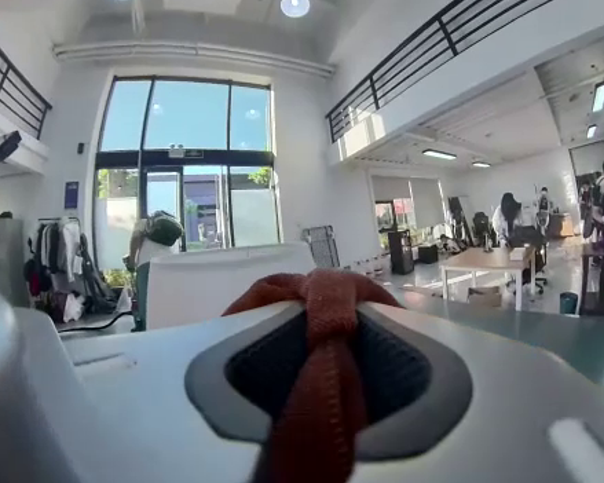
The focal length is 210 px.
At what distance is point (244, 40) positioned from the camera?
307.5cm

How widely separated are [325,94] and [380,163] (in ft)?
6.891

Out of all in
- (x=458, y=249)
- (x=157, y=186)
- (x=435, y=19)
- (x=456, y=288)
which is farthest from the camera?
(x=458, y=249)

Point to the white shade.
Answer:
(229, 275)

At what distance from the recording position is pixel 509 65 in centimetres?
85.3

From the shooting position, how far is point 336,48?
307.0cm

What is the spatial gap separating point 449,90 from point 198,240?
441.6 cm

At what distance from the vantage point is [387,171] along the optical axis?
462.7cm

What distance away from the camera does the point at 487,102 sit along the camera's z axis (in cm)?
162.7

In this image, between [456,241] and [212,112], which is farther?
[456,241]

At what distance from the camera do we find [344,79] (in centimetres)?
331.9

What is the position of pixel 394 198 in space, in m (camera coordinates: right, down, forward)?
(2.287, -1.023, 4.744)

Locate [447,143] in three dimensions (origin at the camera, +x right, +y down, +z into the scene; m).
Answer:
(2.558, -1.664, 2.822)

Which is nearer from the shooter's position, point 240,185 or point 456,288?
point 456,288

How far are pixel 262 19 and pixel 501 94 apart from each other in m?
4.758

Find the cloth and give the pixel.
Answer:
(318, 365)

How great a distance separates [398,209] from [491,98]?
134.09 inches

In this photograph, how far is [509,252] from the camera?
5.756ft

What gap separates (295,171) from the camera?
12.821 feet
